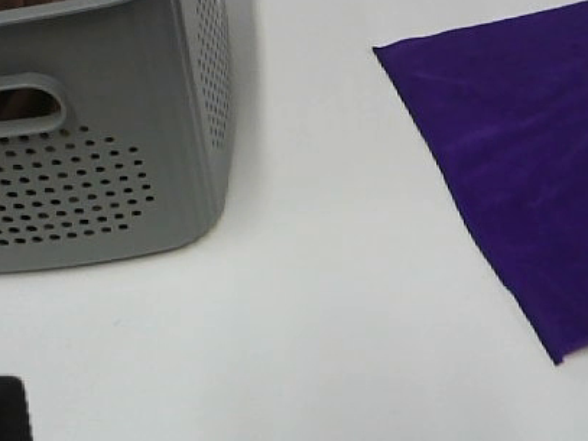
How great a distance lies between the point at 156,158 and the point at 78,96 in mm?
57

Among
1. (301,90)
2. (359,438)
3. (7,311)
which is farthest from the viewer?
(301,90)

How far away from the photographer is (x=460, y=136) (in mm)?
506

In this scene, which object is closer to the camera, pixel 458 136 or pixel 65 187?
pixel 65 187

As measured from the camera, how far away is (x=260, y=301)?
425 millimetres

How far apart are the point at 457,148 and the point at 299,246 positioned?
0.138 metres

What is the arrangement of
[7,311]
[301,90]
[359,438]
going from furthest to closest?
1. [301,90]
2. [7,311]
3. [359,438]

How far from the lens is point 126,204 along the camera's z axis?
40.8 centimetres

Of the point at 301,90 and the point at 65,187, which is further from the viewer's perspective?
the point at 301,90

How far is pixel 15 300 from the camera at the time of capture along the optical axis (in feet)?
1.448

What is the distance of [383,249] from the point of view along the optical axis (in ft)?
1.456

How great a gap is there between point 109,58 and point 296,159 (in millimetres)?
195

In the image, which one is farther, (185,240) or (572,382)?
(185,240)

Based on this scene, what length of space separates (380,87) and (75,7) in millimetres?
290

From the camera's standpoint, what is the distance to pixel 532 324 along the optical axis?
39.8 centimetres

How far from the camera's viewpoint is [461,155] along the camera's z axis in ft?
1.614

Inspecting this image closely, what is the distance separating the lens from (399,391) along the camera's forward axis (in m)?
0.378

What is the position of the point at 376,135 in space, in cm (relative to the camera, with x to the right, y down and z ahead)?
(6.0, -6.2, 51.5)

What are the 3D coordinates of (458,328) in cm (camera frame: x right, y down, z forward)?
(9.4, 6.2, 40.1)

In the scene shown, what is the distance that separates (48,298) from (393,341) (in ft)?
0.691

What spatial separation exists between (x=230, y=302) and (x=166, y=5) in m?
0.175

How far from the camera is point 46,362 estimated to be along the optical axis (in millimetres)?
411

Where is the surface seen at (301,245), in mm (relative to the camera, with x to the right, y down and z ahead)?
(5, 16, 452)
